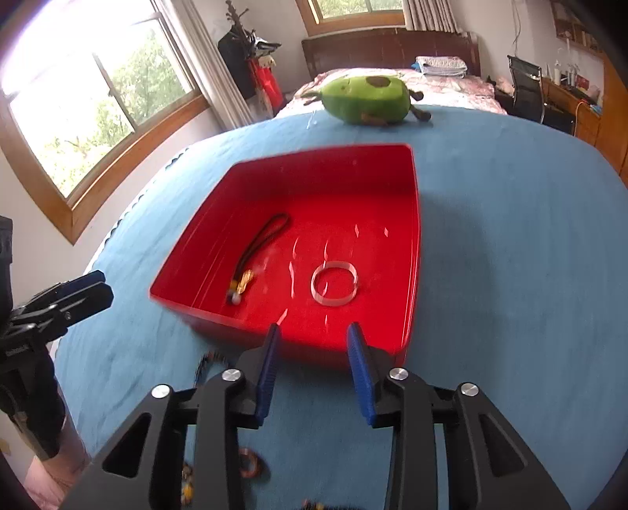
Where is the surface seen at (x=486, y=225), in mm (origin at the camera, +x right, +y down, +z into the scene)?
(197, -49, 220)

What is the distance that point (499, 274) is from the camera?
187 mm

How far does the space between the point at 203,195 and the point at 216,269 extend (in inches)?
8.79

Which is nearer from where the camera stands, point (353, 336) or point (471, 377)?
point (353, 336)

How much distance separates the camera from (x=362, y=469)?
13.5cm

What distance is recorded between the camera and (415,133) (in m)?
0.358

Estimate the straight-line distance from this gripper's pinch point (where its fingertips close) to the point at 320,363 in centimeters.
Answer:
7.2

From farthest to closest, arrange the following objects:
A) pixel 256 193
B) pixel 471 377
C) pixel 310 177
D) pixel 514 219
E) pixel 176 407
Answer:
pixel 256 193, pixel 310 177, pixel 514 219, pixel 471 377, pixel 176 407

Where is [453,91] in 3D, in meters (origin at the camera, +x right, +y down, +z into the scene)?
(1.086, -1.368, 1.258)

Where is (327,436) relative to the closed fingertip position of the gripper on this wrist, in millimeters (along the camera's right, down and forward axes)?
(10, 97, 29)

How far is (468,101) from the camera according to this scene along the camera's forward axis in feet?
3.661

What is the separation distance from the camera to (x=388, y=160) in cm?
25.5

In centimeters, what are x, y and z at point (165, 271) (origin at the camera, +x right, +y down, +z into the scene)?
(-16.4, 0.3, 23.2)

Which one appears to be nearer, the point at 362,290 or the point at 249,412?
the point at 249,412

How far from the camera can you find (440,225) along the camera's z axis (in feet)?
0.782

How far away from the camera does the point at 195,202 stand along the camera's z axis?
43.2 cm

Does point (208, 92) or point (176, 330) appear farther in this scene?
point (208, 92)

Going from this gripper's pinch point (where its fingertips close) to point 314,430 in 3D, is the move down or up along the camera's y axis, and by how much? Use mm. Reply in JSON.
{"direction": "down", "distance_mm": 94}

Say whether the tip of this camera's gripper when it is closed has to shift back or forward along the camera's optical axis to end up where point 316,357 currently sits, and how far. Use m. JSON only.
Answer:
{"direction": "forward", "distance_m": 0.041}

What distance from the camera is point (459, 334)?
17.3 centimetres

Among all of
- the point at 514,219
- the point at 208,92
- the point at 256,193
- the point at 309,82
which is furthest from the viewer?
the point at 309,82

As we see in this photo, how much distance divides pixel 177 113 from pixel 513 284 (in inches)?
78.64

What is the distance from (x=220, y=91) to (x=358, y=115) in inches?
67.98

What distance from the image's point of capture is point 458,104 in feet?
3.585

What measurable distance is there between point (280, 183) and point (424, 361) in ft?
0.950

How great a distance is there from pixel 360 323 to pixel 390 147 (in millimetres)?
194

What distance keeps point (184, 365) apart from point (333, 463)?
0.186 meters
